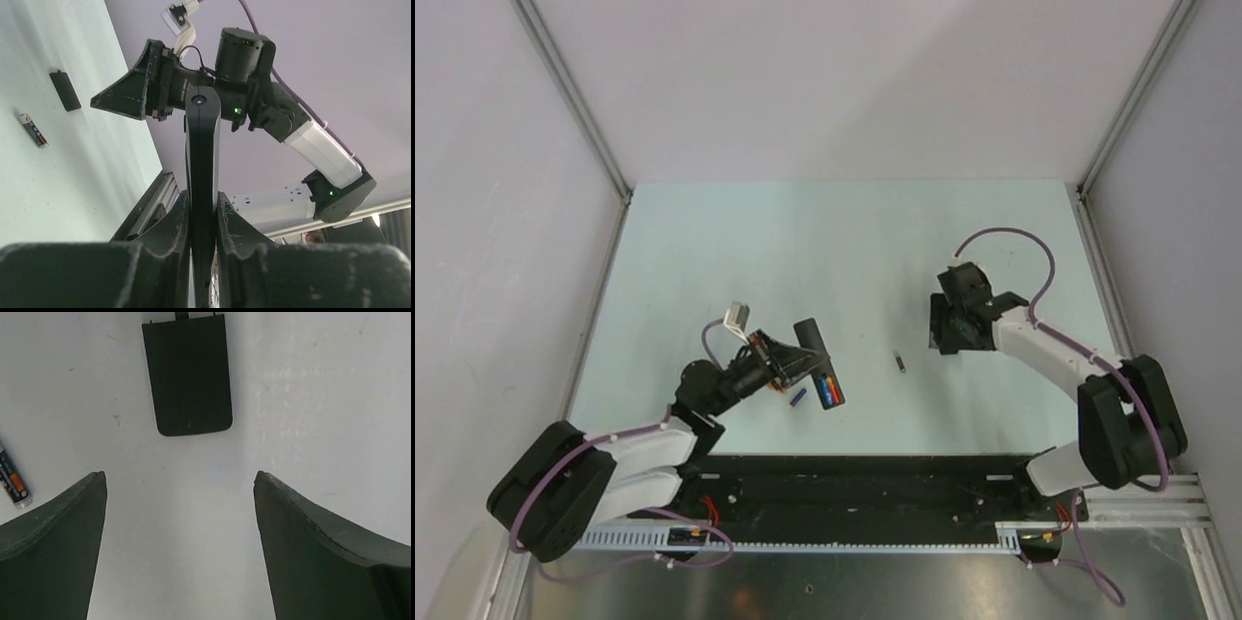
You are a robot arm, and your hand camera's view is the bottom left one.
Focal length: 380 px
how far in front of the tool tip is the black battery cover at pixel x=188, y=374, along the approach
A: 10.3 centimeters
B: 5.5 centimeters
B
